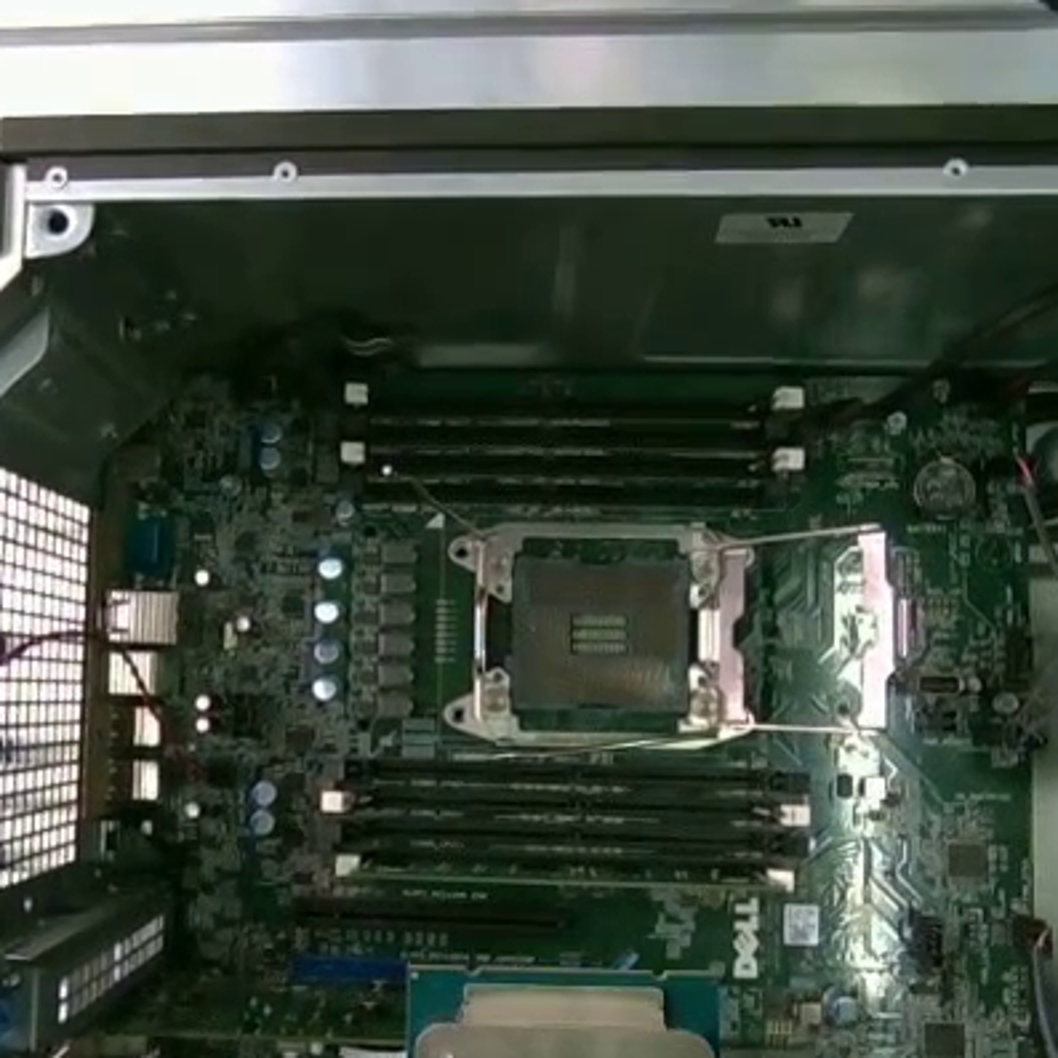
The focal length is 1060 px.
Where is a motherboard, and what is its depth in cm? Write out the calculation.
Position in the image: (619, 672)
Endpoints: (110, 788), (1030, 806)
Span in the image = sqrt((1030 - 110)^2 + (806 - 788)^2) = 920 px
Physical span: about 30.6 cm
Distance = focal length * physical span / span in the image = 1060 * 30.6 / 920 = 35.3 cm
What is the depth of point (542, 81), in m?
0.395
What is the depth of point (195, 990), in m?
0.326
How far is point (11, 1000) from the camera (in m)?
0.251
